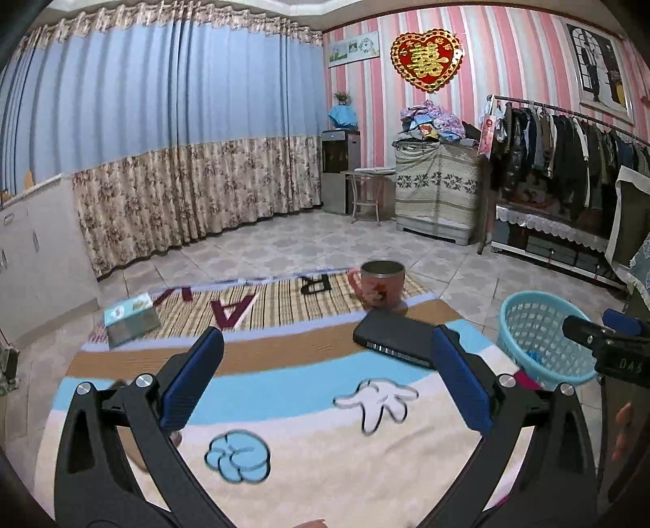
Taking the spot at (232, 373) as the reference, the spot at (298, 171) is farther away by 2.62 m.
Of the spot at (440, 449) and the spot at (248, 261), the one farther from the camera is the spot at (248, 261).
Comparing the spot at (284, 416) with the spot at (323, 102), the nearer to the camera is the spot at (284, 416).
Along the camera's viewing axis, the spot at (436, 243) is 2.05 m out.
